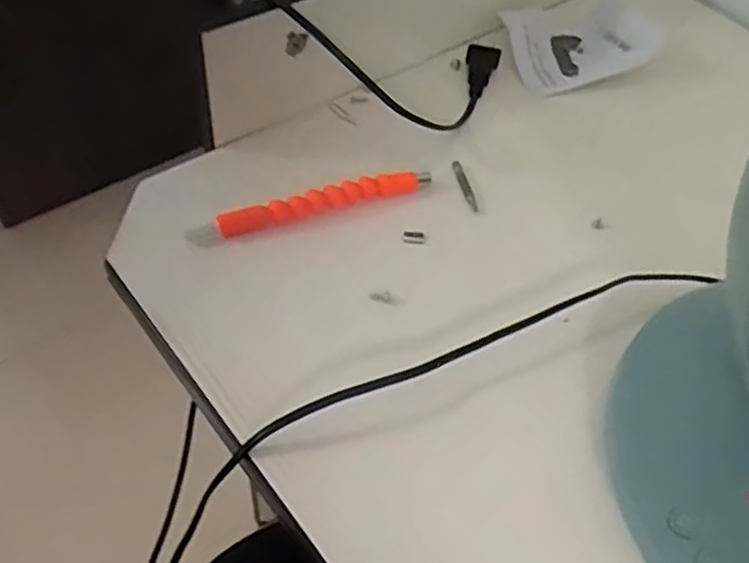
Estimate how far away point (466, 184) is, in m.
0.51
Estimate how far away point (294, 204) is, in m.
0.49
